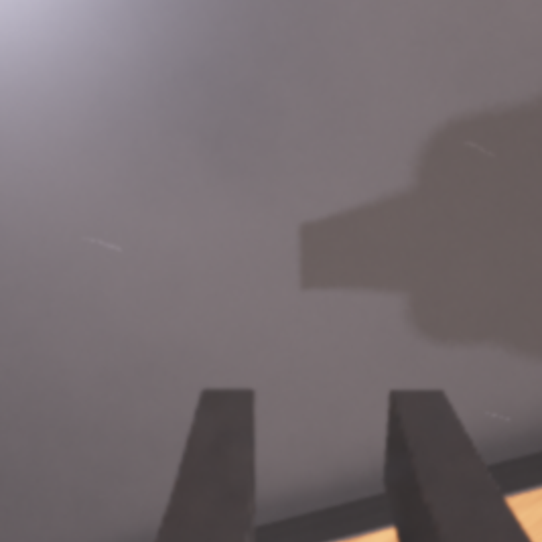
Q1. quick q: the tray at 238,49 under 29 centimetres from the cam? Reply YES or NO.
A1. YES

Q2. The surface at 72,17 is how far from the camera?
A2. Maybe 12.5 centimetres.

Q3. Can you tell how far the surface at 441,368 is from the camera?
A3. The surface at 441,368 sits about 20.0 centimetres away.

